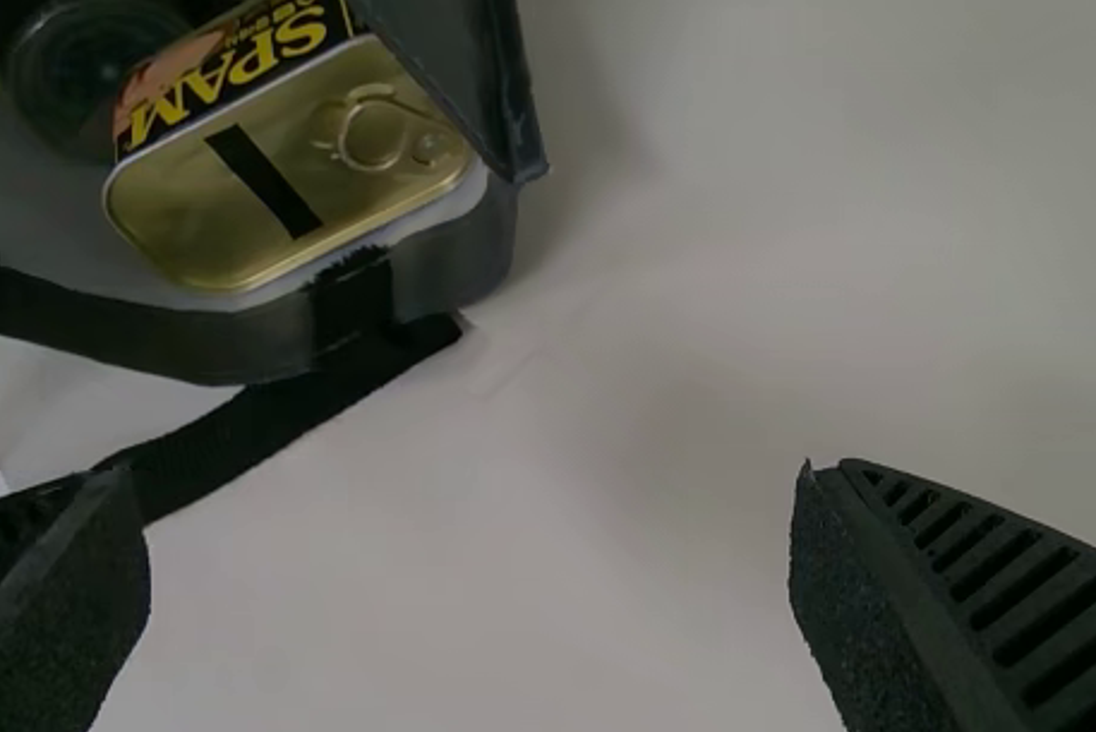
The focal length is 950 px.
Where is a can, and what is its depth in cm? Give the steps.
Pixel: (276, 138)
Edges: (201, 32), (329, 251)
Size in the image = sqrt((329 - 201)^2 + (251 - 32)^2) = 254 px
Physical size: about 6.9 cm
Distance = focal length * physical size / size in the image = 950 * 6.9 / 254 = 25.8 cm
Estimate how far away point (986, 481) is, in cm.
20.0
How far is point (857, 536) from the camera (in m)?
0.097
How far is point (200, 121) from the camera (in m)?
0.242
